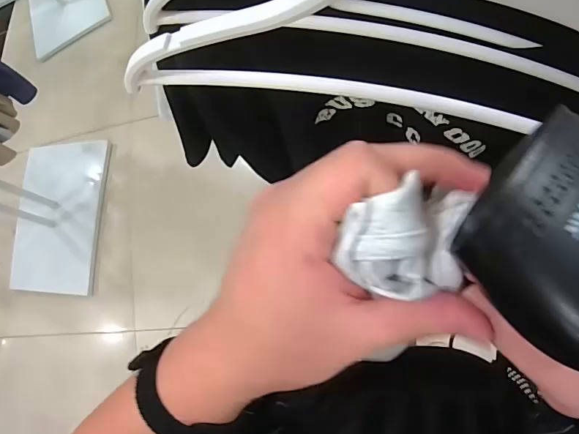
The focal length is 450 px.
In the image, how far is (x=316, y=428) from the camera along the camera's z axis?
29.3 centimetres

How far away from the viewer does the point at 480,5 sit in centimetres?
24.0

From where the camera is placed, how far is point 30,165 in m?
1.536

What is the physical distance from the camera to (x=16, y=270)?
4.775 ft

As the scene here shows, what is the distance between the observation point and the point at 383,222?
15.8 centimetres

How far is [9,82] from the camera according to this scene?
1.022 metres

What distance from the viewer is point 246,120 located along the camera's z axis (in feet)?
1.488

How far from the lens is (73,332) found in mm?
1388
